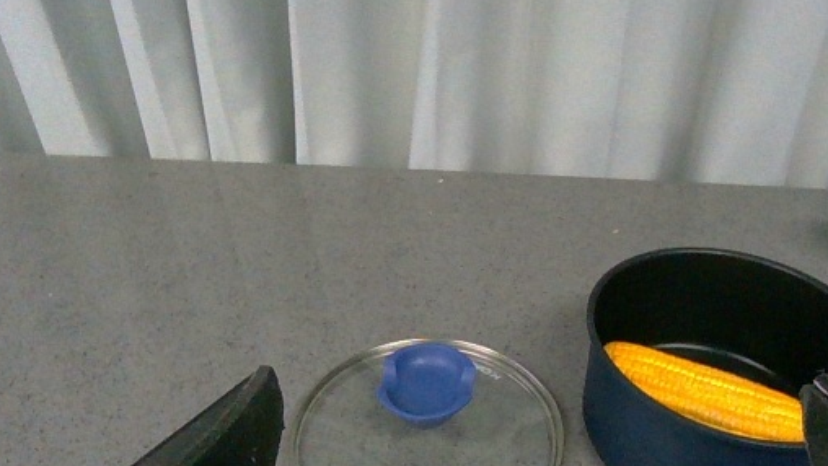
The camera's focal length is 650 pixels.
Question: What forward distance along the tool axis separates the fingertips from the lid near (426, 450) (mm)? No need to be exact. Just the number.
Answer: 208

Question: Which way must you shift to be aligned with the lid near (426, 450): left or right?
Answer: left

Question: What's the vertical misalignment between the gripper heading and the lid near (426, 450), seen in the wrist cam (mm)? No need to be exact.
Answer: down: 232

